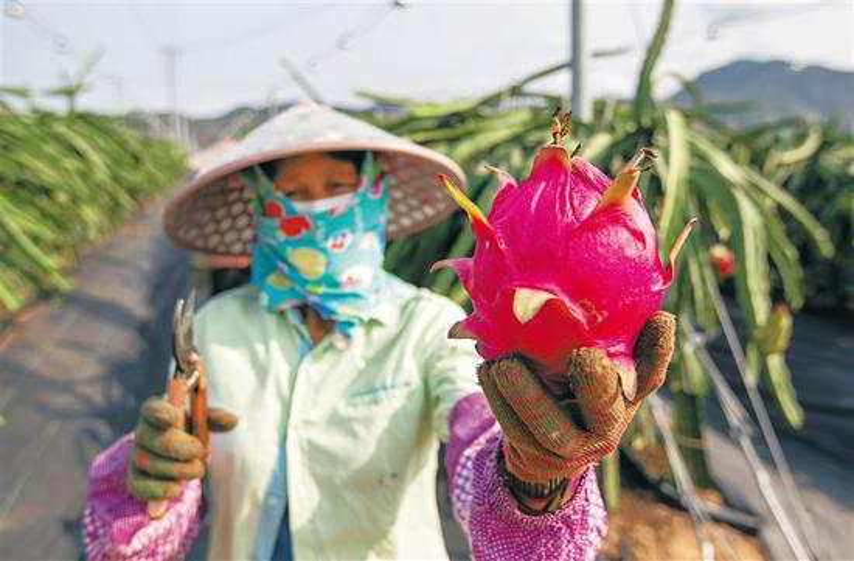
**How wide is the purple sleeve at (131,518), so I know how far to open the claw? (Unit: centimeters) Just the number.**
12.0

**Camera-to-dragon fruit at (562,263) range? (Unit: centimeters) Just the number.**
64.1

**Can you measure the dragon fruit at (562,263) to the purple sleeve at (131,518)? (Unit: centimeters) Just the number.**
51.3

